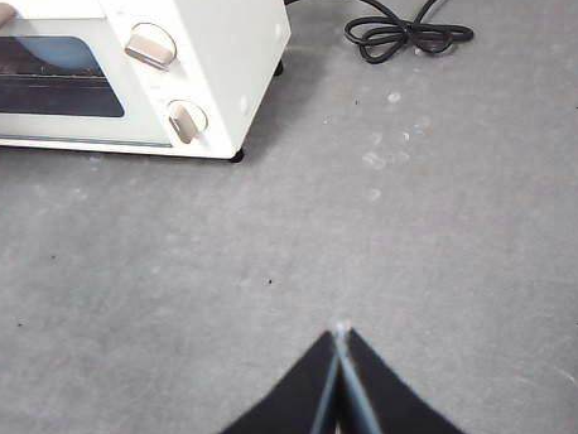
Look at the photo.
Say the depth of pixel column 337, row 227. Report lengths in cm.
In camera coordinates, pixel column 337, row 227 has a depth of 51.1 centimetres.
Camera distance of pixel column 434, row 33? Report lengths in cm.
The distance between the lens and pixel column 434, row 33 is 64.6 centimetres.
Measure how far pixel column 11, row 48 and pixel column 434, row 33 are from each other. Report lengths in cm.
The vector from pixel column 11, row 48 to pixel column 434, row 33 has a length of 42.9 centimetres.
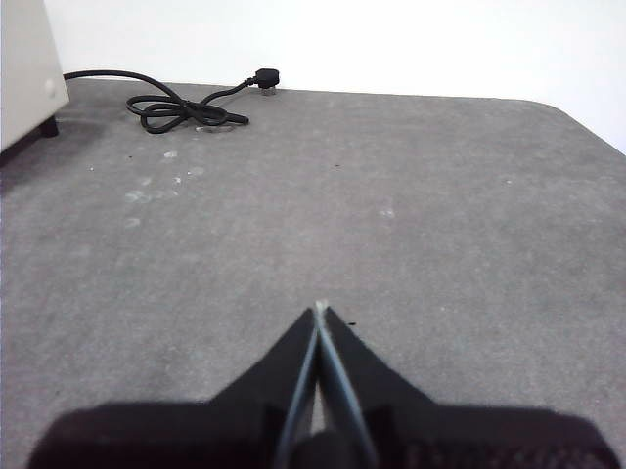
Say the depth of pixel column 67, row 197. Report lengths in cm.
In camera coordinates, pixel column 67, row 197 has a depth of 39.8 centimetres.
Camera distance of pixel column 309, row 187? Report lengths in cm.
The distance between the lens and pixel column 309, row 187 is 44.7 centimetres.
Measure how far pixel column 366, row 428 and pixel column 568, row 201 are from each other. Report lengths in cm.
The vector from pixel column 366, row 428 to pixel column 568, row 201 has a length of 46.2 centimetres.
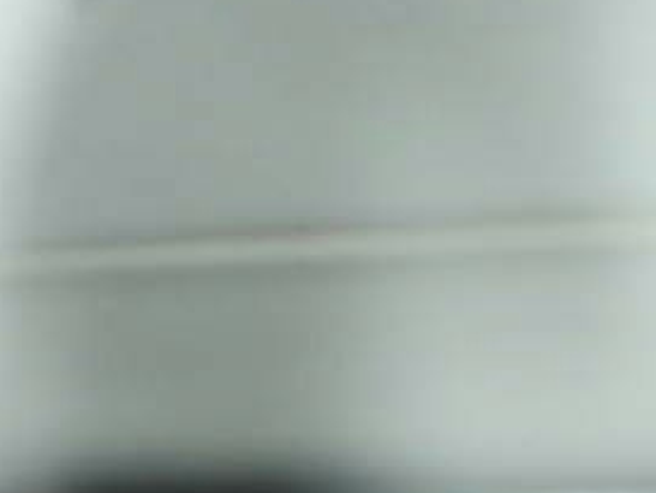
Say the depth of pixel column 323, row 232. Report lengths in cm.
In camera coordinates, pixel column 323, row 232 has a depth of 5.3 centimetres.
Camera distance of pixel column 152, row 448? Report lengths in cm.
The distance between the lens and pixel column 152, row 448 is 5.4 centimetres.
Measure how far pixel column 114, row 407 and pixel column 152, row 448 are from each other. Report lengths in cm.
The vector from pixel column 114, row 407 to pixel column 152, row 448 has a length of 0.3 centimetres.
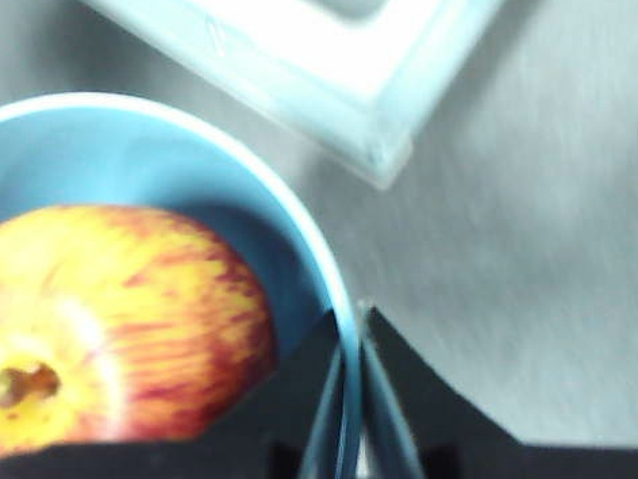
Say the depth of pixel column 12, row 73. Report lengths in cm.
In camera coordinates, pixel column 12, row 73 has a depth of 30.4 centimetres.
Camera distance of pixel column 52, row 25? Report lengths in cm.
The distance between the lens and pixel column 52, row 25 is 30.2 centimetres.
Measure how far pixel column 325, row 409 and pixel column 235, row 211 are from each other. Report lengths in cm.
The vector from pixel column 325, row 409 to pixel column 235, row 211 has a length of 7.1 centimetres.
